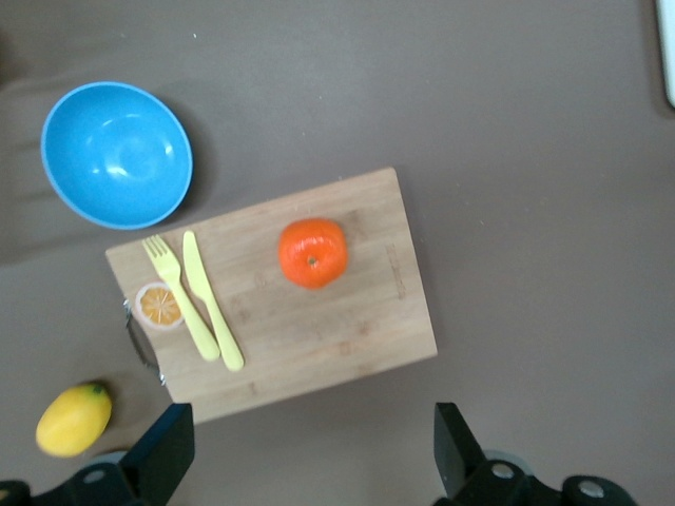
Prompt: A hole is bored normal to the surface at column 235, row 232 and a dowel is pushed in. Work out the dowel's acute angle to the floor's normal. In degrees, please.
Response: approx. 0°

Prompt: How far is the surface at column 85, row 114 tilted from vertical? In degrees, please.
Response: approx. 41°

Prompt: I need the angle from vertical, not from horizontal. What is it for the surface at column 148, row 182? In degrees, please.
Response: approx. 75°

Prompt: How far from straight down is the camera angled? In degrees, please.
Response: approx. 15°

